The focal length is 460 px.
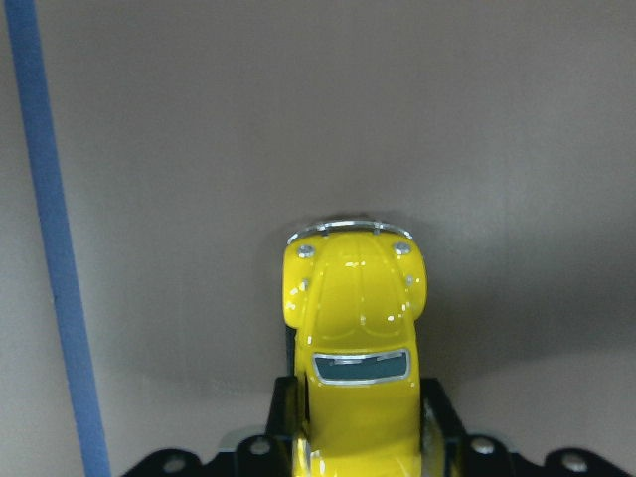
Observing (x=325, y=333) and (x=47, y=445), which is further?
(x=47, y=445)

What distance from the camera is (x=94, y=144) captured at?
0.163 metres

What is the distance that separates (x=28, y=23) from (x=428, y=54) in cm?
13.9

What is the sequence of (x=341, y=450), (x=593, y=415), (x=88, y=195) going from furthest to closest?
(x=593, y=415), (x=88, y=195), (x=341, y=450)

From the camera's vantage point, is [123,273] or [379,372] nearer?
[379,372]

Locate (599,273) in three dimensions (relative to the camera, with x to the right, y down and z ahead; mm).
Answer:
(107, 14, 177)

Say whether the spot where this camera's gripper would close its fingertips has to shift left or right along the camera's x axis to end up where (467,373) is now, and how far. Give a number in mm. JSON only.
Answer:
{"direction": "right", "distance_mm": 45}

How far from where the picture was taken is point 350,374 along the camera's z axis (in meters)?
0.143

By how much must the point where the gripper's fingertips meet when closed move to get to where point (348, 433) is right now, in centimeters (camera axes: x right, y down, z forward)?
(-0.4, 0.2, -1.9)

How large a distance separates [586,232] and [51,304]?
20.3cm

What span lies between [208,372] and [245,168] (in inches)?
3.12

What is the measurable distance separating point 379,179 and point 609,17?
0.329 ft

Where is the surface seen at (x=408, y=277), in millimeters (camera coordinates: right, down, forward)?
(29, 13, 155)

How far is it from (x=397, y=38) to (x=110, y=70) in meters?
0.100

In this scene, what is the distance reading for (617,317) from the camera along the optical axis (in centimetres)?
18.0

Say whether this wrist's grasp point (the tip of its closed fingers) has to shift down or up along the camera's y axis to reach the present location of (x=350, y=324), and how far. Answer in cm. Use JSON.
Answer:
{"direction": "up", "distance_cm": 3.1}

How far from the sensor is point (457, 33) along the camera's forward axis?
16.2cm

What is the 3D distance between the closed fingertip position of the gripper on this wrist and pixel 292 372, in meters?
0.028

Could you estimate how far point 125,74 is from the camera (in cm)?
16.0

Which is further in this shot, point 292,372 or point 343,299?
point 292,372

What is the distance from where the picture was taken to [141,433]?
17.9 centimetres

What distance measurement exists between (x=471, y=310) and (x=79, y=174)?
15.3 centimetres

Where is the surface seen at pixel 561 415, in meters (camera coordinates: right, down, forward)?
(0.097, 0.072, 0.185)

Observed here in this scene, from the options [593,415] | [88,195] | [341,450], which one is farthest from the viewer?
[593,415]

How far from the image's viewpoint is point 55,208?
16.5 cm

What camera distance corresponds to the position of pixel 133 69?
160 mm

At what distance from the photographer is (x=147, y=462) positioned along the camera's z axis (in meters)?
0.105
